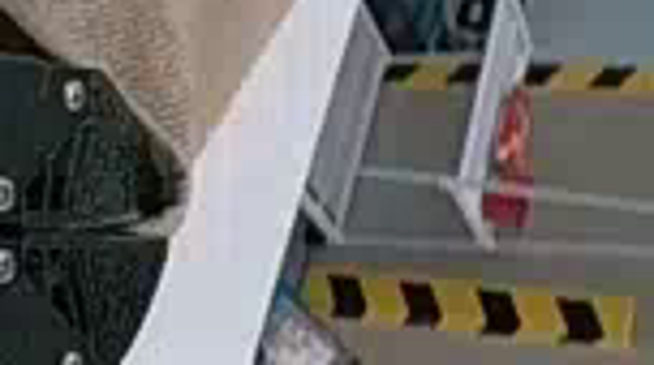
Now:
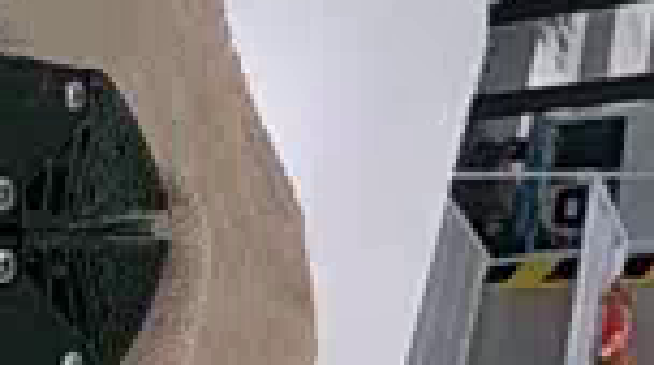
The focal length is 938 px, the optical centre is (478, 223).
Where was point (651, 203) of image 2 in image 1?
[552, 22]
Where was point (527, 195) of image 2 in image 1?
out of view
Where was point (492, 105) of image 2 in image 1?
out of view
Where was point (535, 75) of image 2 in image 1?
out of view
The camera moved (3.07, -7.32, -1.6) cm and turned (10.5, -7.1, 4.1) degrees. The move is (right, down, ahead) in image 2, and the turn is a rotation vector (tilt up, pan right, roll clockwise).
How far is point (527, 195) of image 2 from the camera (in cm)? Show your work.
Match in image 1: out of view, so can't triangulate
Depth by eye ≈ 259.3 cm
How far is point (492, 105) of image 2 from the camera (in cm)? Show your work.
Match in image 1: out of view, so can't triangulate
Depth by eye ≈ 223.0 cm
